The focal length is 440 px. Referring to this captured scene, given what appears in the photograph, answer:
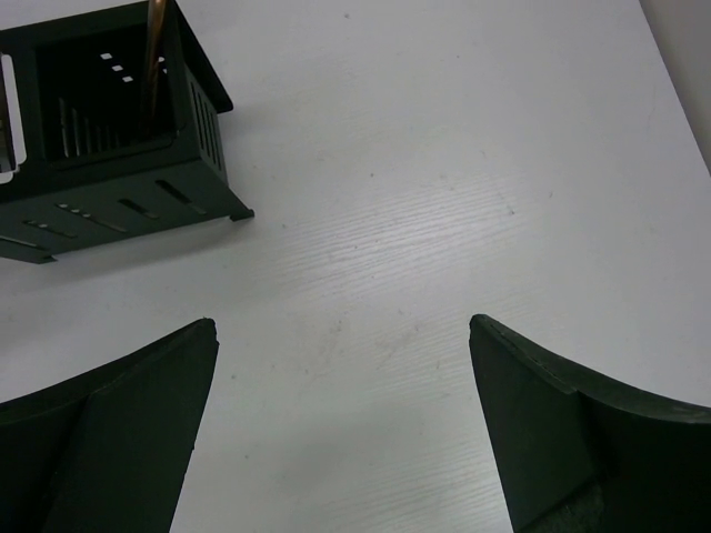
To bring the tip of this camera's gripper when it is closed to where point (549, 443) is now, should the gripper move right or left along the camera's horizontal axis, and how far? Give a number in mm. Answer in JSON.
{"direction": "right", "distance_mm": 44}

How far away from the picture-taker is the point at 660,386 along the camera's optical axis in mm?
354

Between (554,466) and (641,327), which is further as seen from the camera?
(641,327)

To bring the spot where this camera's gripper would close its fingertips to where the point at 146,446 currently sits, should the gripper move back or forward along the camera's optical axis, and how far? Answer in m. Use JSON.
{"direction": "back", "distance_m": 0.050}

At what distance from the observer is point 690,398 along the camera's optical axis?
13.89 inches

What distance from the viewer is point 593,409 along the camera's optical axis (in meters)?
0.071

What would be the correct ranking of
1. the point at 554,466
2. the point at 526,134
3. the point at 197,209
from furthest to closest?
1. the point at 526,134
2. the point at 197,209
3. the point at 554,466

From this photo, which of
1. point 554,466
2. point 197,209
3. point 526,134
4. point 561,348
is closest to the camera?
point 554,466

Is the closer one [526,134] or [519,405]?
[519,405]

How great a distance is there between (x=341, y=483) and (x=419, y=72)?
1.166 ft

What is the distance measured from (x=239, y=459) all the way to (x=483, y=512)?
19.8 cm

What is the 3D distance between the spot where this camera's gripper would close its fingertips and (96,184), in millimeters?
185

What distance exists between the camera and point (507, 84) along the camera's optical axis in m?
0.390

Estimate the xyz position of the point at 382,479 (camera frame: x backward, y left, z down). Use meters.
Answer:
(-0.345, -0.020, 0.166)

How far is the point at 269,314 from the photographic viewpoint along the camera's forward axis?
363mm

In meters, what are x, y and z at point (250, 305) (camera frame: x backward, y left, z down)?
(-0.364, 0.089, 0.030)

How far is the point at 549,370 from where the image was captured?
0.093 meters

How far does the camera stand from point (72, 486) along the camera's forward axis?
7.4 centimetres

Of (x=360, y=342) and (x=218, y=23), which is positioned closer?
(x=360, y=342)

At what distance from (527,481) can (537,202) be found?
317 millimetres

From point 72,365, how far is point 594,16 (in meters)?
0.552

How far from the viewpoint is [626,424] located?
6.2 cm

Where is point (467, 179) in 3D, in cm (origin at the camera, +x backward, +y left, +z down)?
(-37.8, -9.4, -7.8)

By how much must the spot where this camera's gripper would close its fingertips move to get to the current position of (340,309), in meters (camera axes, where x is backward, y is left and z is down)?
(-0.214, 0.009, 0.013)

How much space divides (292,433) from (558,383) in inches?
11.80

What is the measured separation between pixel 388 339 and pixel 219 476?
173 millimetres

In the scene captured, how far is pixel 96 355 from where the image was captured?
1.176ft
